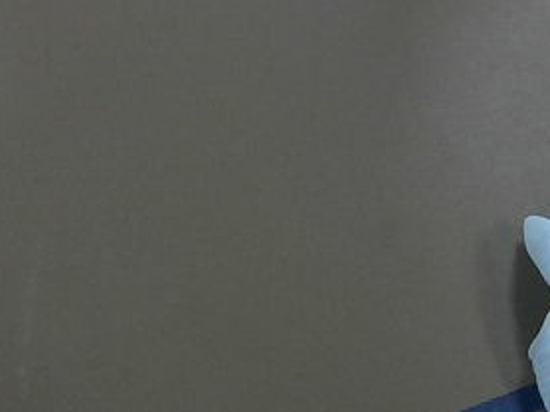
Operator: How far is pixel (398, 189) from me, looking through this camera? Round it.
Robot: 39 centimetres
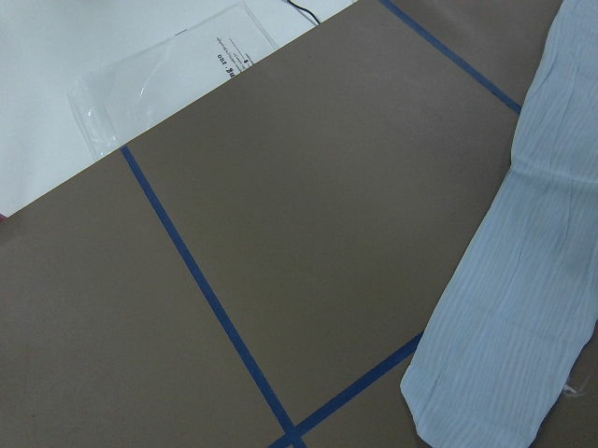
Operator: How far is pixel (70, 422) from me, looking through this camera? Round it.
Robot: 42 centimetres
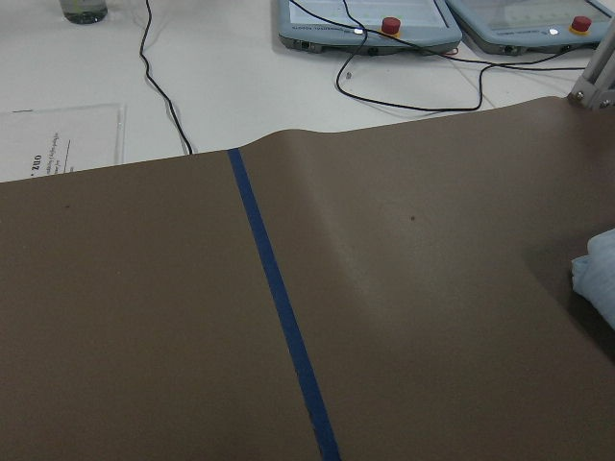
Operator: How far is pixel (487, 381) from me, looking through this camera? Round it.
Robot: 27 centimetres
